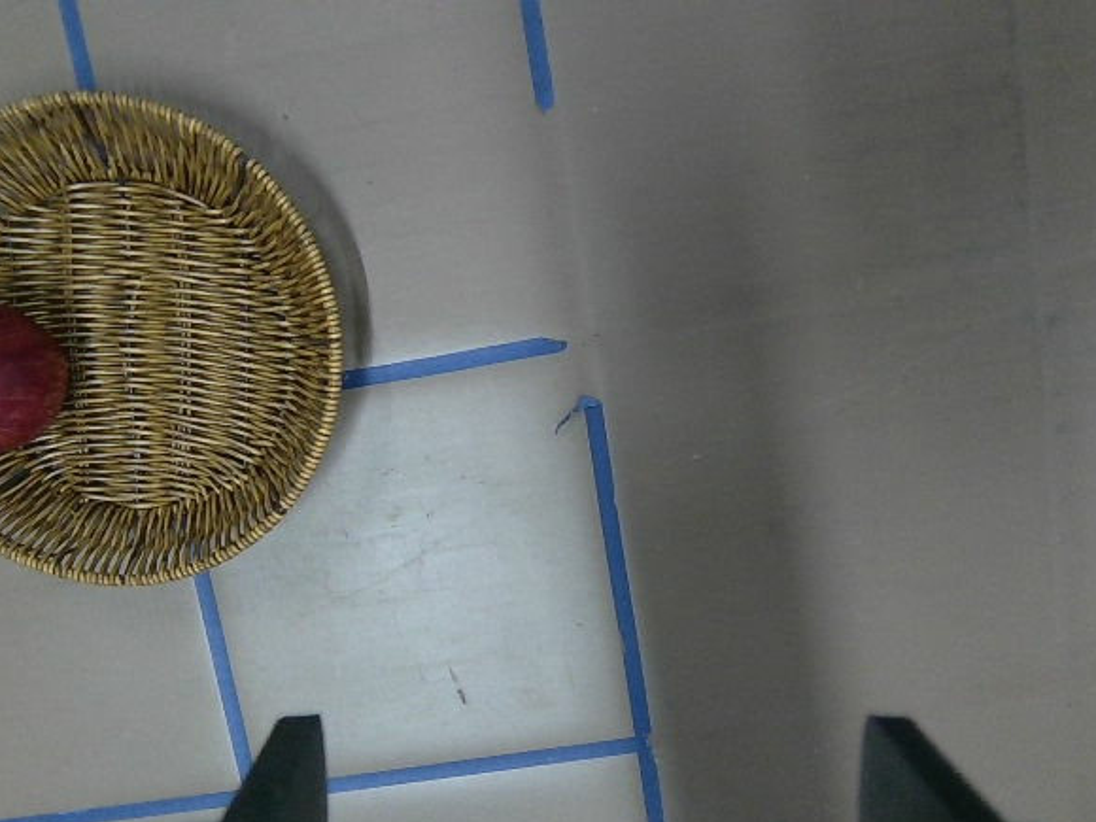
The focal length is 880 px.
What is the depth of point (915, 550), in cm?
47.9
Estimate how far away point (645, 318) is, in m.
0.47
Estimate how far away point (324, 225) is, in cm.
46.5
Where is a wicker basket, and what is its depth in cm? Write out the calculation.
Location: (108, 216)
Opposite edges: (117, 95), (117, 584)
Size in pixels = 584 - 95 = 489 px
Physical size: about 24.4 cm
Distance from the camera = focal length * physical size / size in pixels = 880 * 24.4 / 489 = 43.9 cm
